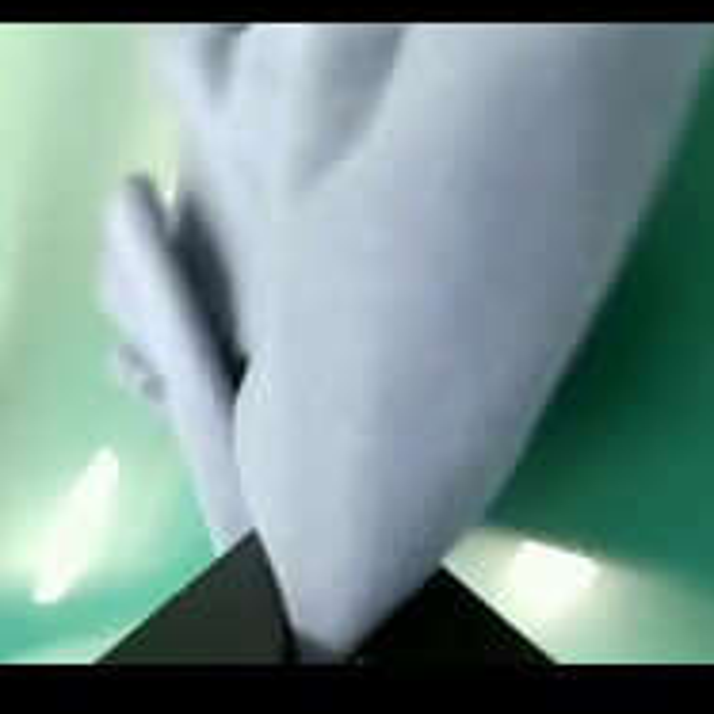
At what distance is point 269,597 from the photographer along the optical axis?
4.84 inches

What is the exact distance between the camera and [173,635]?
0.358 feet

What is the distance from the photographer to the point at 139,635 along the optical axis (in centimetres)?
10.6

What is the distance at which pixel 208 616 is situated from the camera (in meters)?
0.114

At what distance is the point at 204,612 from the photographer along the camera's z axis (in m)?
0.115

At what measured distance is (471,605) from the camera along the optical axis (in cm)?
12.0

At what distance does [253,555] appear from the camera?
0.447 ft

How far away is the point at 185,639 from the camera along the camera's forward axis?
10.8 centimetres
